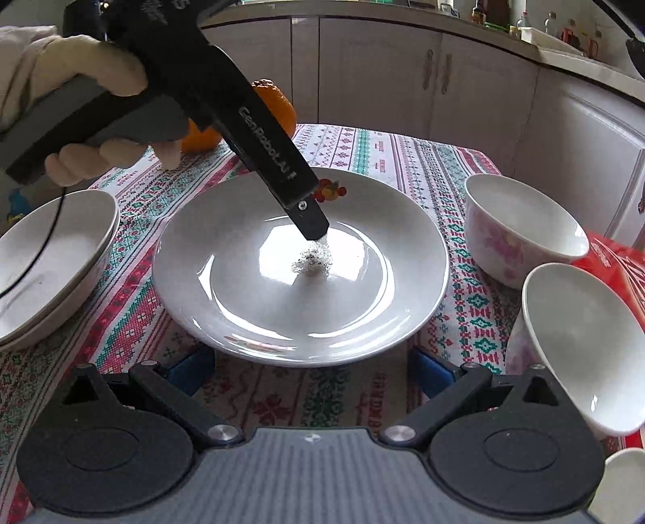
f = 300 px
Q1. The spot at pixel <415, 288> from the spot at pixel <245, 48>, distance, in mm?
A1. 975

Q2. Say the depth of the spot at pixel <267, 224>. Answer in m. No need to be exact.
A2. 0.23

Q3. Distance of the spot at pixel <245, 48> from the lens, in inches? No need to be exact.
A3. 29

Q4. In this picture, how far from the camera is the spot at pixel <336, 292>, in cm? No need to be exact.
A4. 18

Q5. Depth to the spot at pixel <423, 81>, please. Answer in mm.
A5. 757

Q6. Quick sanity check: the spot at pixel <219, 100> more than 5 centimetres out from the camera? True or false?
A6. true

